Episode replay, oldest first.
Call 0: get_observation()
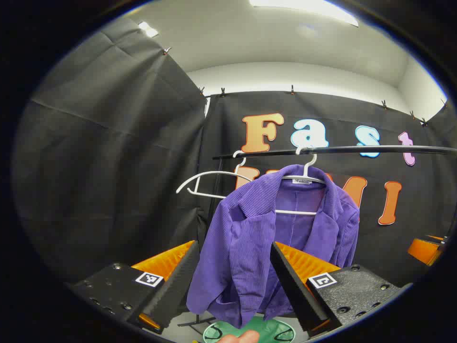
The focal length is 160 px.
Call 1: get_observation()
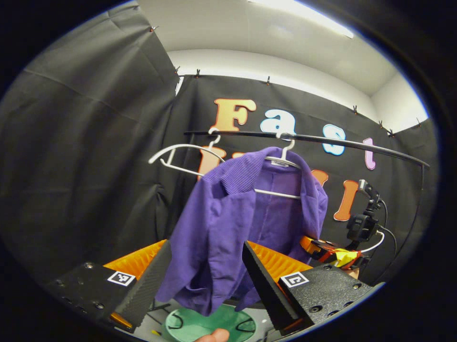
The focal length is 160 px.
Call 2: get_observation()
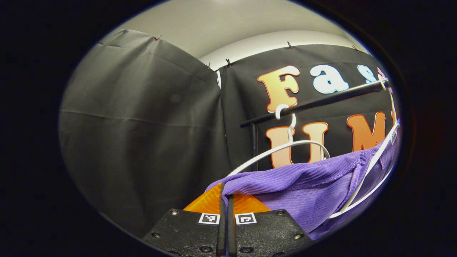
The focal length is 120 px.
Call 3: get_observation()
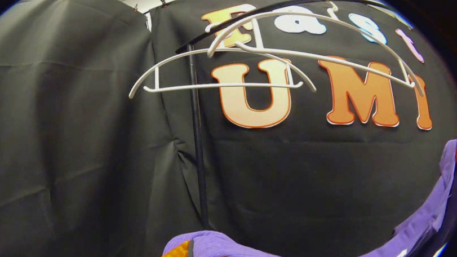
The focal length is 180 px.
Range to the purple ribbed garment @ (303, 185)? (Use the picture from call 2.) About 0.101 meters.
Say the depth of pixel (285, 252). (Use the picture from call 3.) About 0.611 meters.
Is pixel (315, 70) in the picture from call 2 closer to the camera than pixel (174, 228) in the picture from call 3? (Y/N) Y.
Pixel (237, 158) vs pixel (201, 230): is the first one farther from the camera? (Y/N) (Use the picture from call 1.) Y.
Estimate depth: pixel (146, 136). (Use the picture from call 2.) About 0.355 meters.
